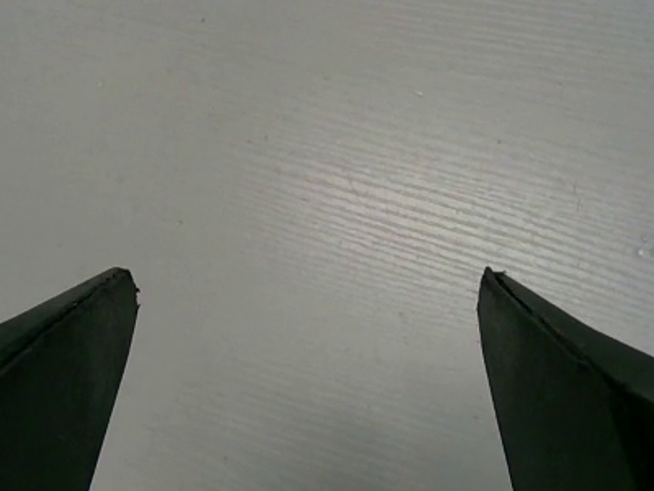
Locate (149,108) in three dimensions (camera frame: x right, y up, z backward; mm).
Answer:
(-90, 69, -323)

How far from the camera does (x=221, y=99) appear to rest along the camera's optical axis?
315mm

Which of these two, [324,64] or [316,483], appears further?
[324,64]

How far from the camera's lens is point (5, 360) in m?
0.092

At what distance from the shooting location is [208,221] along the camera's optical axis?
307 mm

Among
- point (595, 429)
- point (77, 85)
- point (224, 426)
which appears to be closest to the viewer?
point (595, 429)

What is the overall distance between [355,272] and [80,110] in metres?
0.169

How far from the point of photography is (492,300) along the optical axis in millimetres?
139

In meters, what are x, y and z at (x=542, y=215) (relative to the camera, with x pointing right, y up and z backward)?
(0.093, 0.013, -0.276)

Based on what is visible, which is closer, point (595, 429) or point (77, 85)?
point (595, 429)

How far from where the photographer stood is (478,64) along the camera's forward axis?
0.958ft

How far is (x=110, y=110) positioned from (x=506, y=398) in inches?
10.52

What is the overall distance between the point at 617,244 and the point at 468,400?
9.1 cm

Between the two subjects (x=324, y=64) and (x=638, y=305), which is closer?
(x=638, y=305)

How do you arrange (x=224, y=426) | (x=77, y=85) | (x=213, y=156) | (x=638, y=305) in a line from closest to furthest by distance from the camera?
(x=638, y=305)
(x=224, y=426)
(x=213, y=156)
(x=77, y=85)

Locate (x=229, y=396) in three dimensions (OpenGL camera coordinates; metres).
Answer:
(-0.044, -0.068, -0.292)

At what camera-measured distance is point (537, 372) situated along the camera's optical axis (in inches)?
4.31

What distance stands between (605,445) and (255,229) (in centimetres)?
23.2

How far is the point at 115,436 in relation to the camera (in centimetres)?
30.1

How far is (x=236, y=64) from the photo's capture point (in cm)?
31.7

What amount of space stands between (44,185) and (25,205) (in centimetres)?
1.4

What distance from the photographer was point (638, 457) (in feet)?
0.245

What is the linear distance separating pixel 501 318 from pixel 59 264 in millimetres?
253
